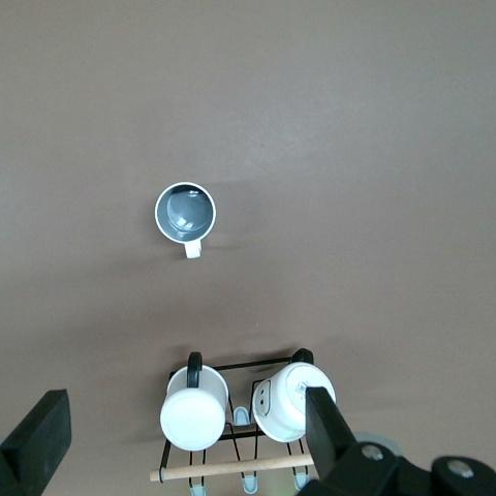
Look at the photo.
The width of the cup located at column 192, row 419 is 80 millimetres.
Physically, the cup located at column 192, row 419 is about 119 millimetres in length.
